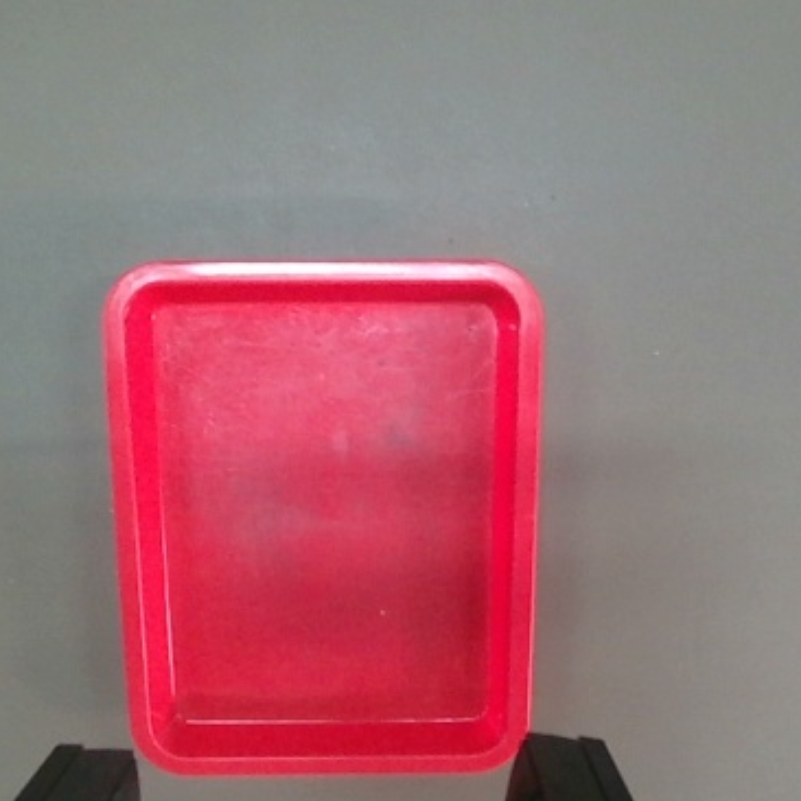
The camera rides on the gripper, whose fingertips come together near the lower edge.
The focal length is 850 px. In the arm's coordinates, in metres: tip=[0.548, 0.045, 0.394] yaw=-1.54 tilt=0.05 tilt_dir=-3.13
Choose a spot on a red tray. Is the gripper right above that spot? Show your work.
Red tray: at (327, 281)
Where the gripper would land: (362, 479)
Gap right in the picture: about -0.018 m
Gap up in the picture: about 0.125 m
Picture right, in the arm's axes = (cos(yaw), sin(yaw)) = (cos(-1.54), sin(-1.54)) = (0.031, -1.000)
Picture up, in the arm's axes = (-sin(yaw), cos(yaw)) = (1.000, 0.031)
Move = gap right * picture right + gap up * picture up = -0.018 * (0.031, -1.000) + 0.125 * (1.000, 0.031) = (0.124, 0.022) m
Target = tip + move = (0.548, 0.045) + (0.124, 0.022) = (0.672, 0.067) m
Length of the move = sqrt(0.124^2 + 0.022^2) = 0.126 m
Lined up (within 0.02 m)? 0.126 >= 0.02, so no
